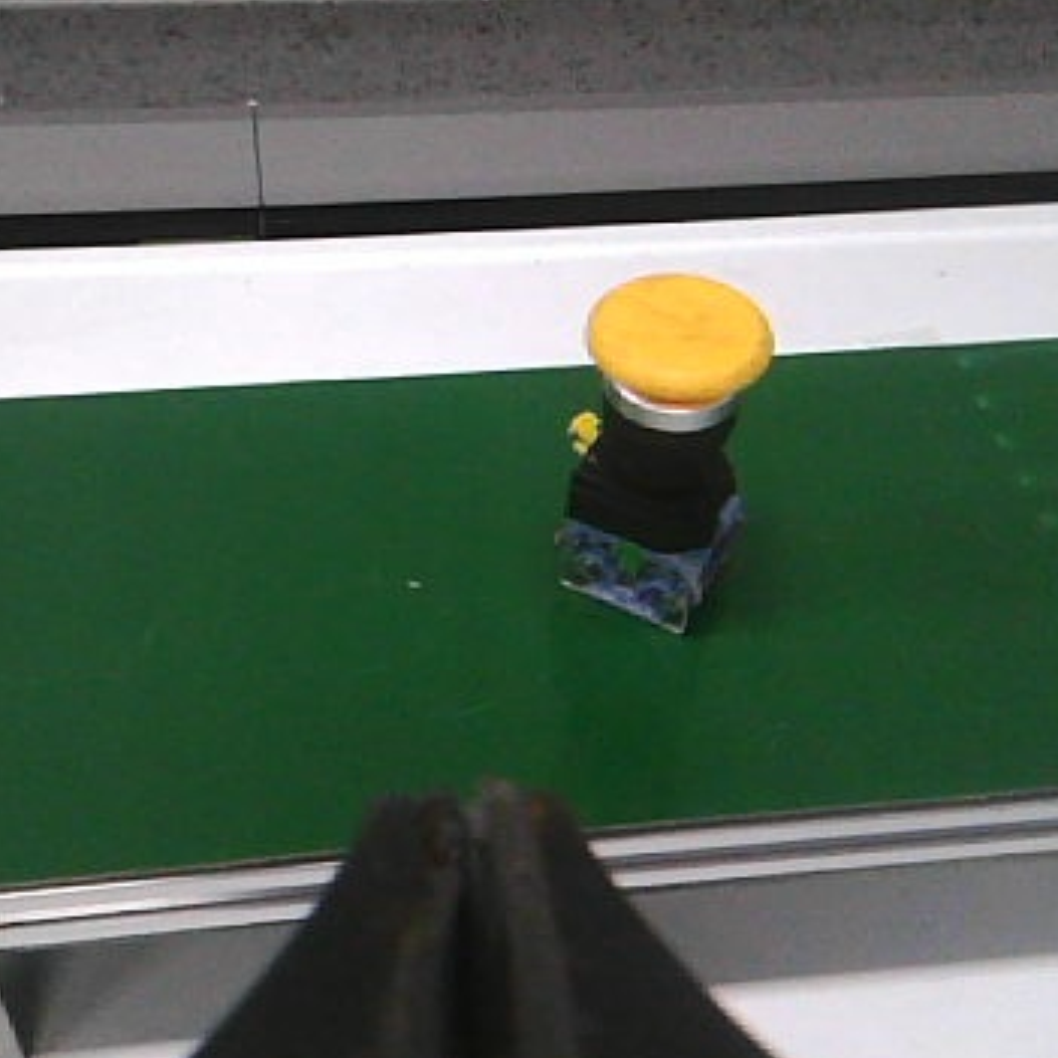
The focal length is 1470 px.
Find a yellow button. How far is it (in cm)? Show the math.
Position in the image: (676, 336)
Edges: (589, 340), (773, 340)
Span in the image = 773 − 589 = 184 px
Actual span ≈ 3.7 cm
Depth = focal length × actual span ÷ span in the image = 1470 × 3.7 ÷ 184 = 29.6 cm
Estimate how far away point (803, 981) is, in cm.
35.5
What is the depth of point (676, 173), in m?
0.567
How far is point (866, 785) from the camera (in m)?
0.312
